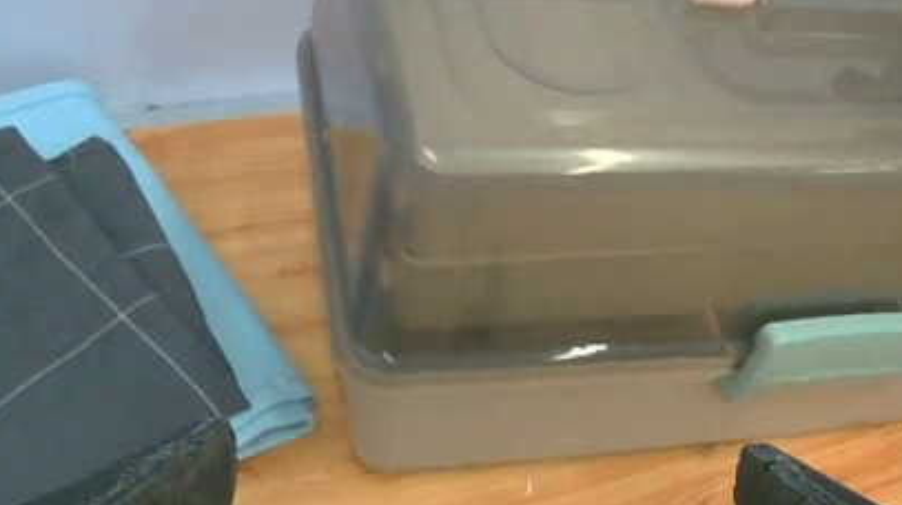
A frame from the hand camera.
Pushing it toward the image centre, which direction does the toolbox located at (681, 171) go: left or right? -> left
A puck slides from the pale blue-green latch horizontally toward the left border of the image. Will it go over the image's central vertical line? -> yes
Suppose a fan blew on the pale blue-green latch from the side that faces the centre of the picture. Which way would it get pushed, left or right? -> right
